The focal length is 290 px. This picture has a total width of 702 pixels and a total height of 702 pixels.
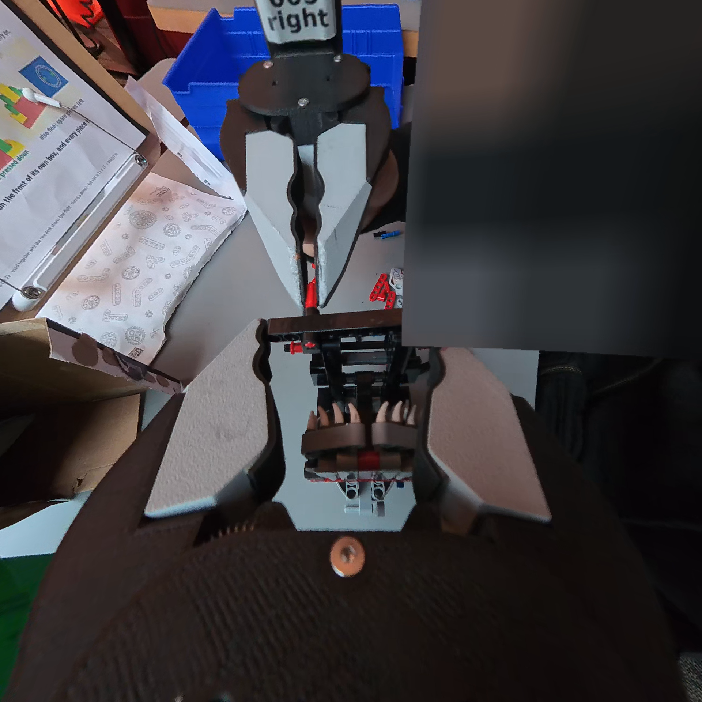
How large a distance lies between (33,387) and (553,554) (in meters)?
0.363

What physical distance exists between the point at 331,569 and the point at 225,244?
16.12 inches

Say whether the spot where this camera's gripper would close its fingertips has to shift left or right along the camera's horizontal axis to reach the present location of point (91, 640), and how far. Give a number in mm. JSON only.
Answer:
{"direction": "left", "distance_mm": 38}

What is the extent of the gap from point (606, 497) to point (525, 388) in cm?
10.4

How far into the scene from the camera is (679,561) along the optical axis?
219 mm

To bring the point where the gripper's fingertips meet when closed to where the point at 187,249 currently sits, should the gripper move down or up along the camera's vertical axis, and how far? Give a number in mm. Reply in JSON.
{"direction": "up", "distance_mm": 108}

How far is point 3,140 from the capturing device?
266 mm

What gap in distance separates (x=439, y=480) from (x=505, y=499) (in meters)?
0.014

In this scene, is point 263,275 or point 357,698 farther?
point 263,275

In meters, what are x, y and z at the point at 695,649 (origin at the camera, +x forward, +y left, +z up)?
(0.260, -0.304, -0.263)

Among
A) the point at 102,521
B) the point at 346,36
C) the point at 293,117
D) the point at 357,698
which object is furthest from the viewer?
the point at 346,36

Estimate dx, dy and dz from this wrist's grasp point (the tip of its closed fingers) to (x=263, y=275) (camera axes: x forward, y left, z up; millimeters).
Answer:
(207, 107, 77)

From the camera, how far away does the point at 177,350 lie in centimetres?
32.1

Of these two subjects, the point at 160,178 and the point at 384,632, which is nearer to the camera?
the point at 384,632

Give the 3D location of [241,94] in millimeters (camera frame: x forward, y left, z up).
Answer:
(159, 59, 138)

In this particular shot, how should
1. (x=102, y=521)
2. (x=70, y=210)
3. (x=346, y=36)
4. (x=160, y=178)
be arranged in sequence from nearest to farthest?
(x=102, y=521) → (x=70, y=210) → (x=160, y=178) → (x=346, y=36)

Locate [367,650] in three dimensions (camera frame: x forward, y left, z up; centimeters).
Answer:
(4.0, -0.2, -4.1)

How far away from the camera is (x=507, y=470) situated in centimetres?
6.8

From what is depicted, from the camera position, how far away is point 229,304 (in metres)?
0.344

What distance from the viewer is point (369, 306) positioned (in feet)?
1.097

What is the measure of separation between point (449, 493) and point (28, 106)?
47.1cm

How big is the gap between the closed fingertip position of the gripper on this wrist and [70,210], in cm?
34.0

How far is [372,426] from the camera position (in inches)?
4.44

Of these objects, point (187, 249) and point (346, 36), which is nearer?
point (187, 249)

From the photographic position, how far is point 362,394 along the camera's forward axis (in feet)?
0.480

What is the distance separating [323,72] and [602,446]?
0.345 meters

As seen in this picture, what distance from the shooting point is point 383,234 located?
372 millimetres
